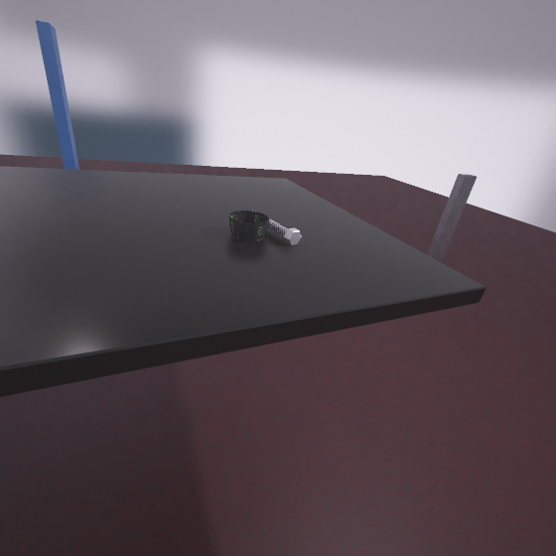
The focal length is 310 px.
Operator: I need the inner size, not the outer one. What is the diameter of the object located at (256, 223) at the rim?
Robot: About 6.4 centimeters.
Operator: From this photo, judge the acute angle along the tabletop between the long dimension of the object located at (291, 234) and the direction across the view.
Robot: About 53 deg.
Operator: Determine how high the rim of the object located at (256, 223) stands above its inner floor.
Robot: About 2.9 centimeters.
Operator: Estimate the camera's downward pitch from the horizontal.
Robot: About 28 deg.
